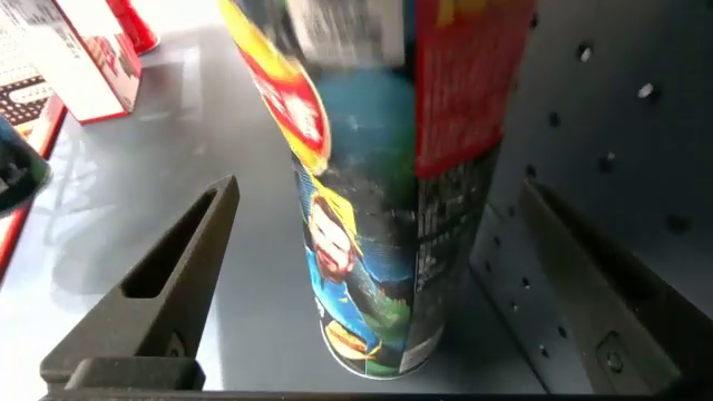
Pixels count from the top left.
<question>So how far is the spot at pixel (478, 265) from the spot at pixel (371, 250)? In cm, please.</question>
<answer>14.0</answer>
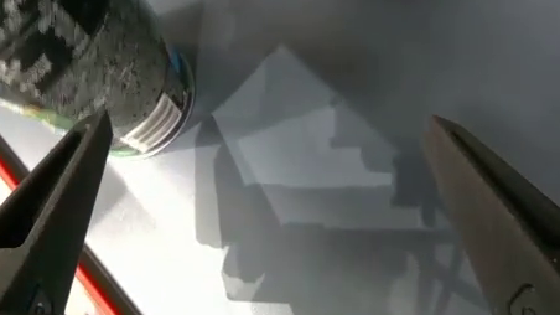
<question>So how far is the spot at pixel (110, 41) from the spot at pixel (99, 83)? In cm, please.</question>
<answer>1.5</answer>
